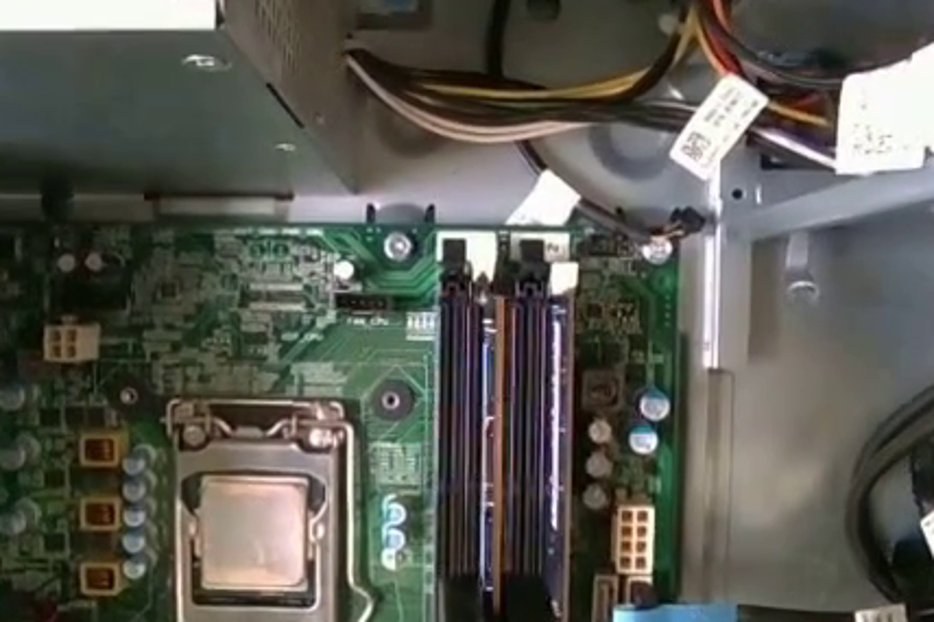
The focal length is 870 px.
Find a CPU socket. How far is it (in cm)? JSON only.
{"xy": [265, 465], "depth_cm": 24.1}
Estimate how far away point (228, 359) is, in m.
0.244
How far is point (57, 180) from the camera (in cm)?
22.6
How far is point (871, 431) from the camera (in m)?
0.258
